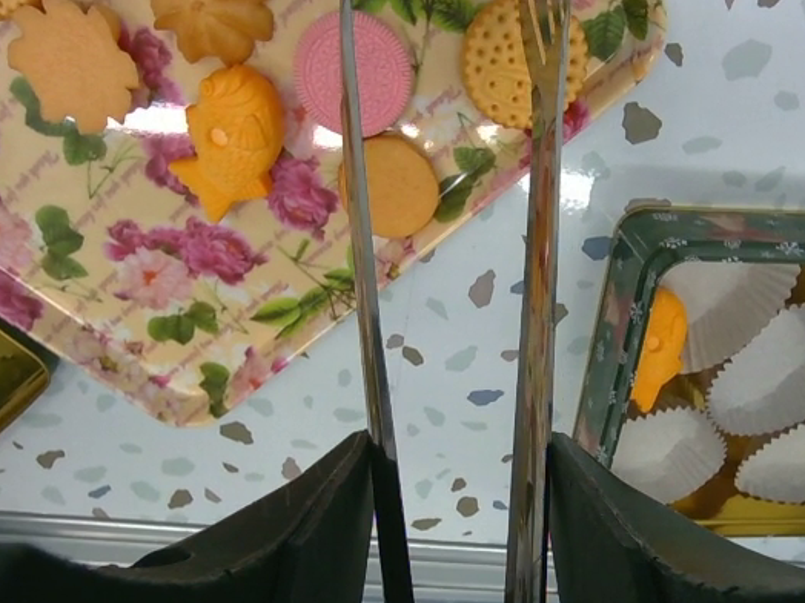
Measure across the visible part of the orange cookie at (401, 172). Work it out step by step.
Actual size ≈ 4.0 cm
Endpoints: (398, 137), (407, 234)
Size in pixels = √((407 - 398)² + (234 - 137)²) = 97 px
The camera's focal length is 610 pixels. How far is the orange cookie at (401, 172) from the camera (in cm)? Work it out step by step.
Distance from the camera = focal length · actual size / size in pixels = 610 · 4.0 / 97 = 25.2 cm
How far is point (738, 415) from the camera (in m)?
0.319
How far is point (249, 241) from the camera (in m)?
0.269
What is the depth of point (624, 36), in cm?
23.1
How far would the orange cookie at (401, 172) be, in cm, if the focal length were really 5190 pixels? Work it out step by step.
Distance from the camera = focal length · actual size / size in pixels = 5190 · 4.0 / 97 = 214.0 cm
